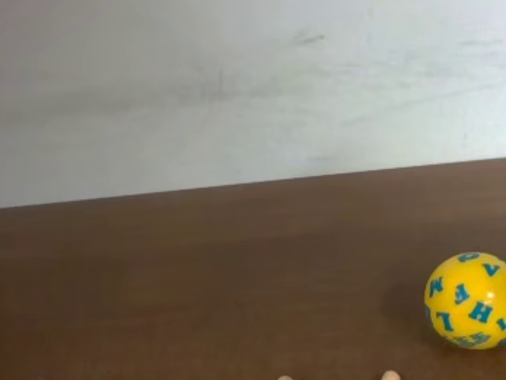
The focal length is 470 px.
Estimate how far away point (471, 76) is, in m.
0.581
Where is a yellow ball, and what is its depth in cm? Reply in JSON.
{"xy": [473, 296], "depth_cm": 31.4}
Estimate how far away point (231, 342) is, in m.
0.378
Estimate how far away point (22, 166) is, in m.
0.653
